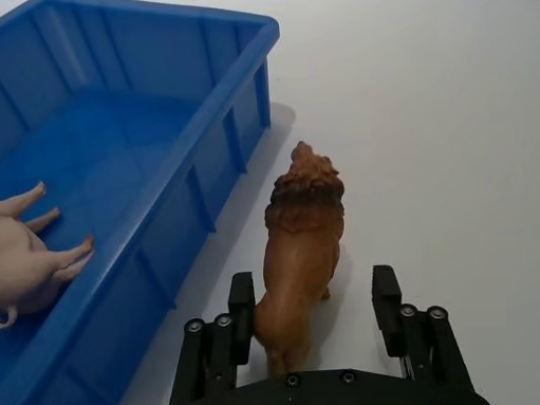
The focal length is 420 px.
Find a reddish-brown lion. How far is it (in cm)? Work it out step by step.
Pixel: (303, 231)
Opposite edges: (264, 256), (337, 264)
Size in the image = sqrt((337 - 264)^2 + (264 - 256)^2) = 73 px
Real size: about 3.1 cm
Distance from the camera = focal length * real size / size in the image = 420 * 3.1 / 73 = 17.8 cm
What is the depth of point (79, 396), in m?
0.14
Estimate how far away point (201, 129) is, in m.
0.19
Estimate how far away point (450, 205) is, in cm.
24.6
